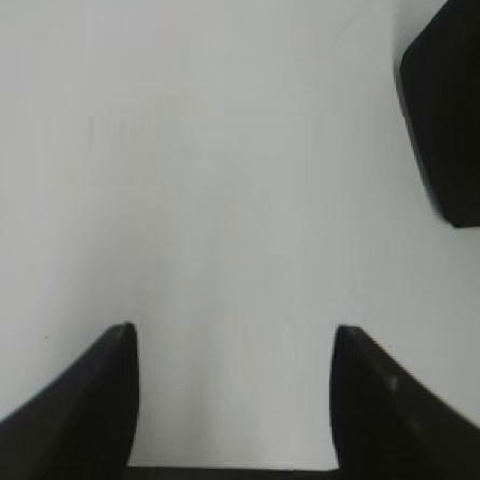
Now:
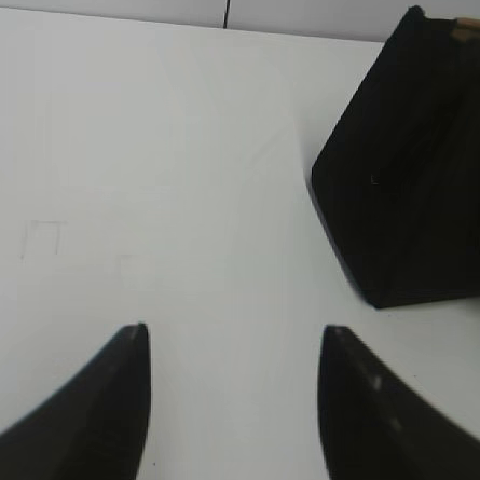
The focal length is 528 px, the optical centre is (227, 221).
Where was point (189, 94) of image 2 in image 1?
out of view
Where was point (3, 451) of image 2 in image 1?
on the gripper
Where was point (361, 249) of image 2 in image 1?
[448, 165]
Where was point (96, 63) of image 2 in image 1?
out of view
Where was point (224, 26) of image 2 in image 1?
out of view
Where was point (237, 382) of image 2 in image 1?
[299, 297]
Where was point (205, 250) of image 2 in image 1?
[274, 153]
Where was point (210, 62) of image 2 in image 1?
out of view
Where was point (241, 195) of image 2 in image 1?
[317, 86]
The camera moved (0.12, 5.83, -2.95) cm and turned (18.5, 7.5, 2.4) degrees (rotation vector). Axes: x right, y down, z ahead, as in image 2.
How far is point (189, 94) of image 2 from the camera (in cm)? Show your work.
Match in image 1: out of view, so can't triangulate
Depth by eye ≈ 60.6 cm
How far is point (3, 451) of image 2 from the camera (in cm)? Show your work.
Match in image 1: it moves with the camera, so can't triangulate
Depth by eye ≈ 7.1 cm
